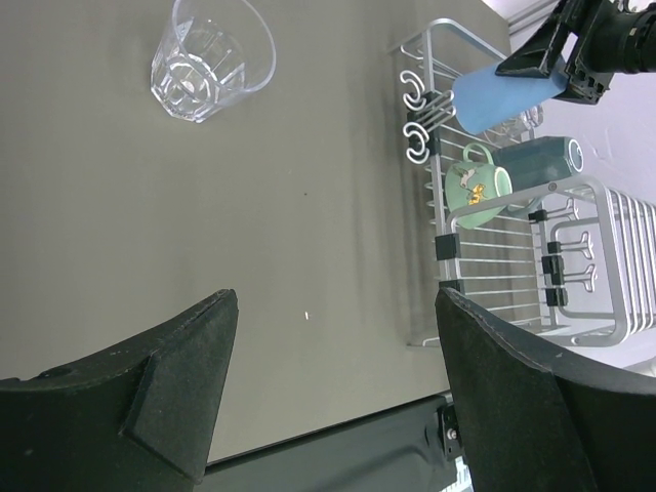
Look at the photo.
<question>By what amount is the spot at (329,453) deeper than the spot at (57,257)?</question>
<answer>12.6 cm</answer>
<question>i need the depth for the spot at (85,208)</question>
<answer>30.4 cm</answer>
<question>Estimate the distance from the camera to the spot at (256,63).</question>
<answer>36.1 cm</answer>
<question>What's the camera's distance to the spot at (300,110)?</question>
<answer>45.2 cm</answer>
<question>Please tell me the depth of the spot at (231,159) as seen from the camera.</question>
<answer>38.8 cm</answer>
<question>What's the depth of the spot at (374,375) in this frame?</question>
<answer>47.4 cm</answer>
